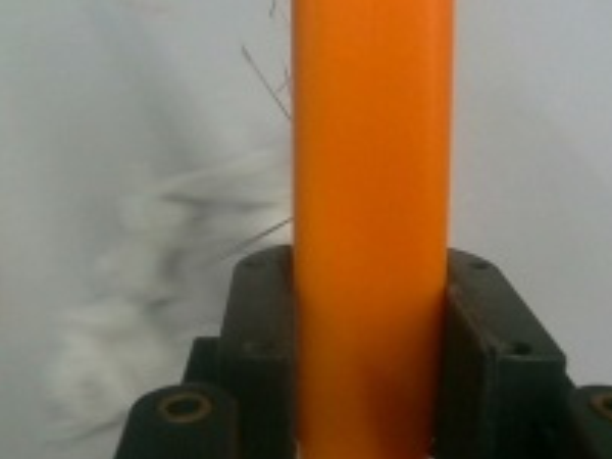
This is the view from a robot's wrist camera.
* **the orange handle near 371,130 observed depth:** 8.7 centimeters
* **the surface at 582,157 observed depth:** 26.6 centimeters
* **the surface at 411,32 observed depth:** 8.5 centimeters
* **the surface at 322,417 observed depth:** 9.2 centimeters
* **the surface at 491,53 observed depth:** 28.4 centimeters
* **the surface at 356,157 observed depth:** 8.7 centimeters
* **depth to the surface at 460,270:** 9.9 centimeters
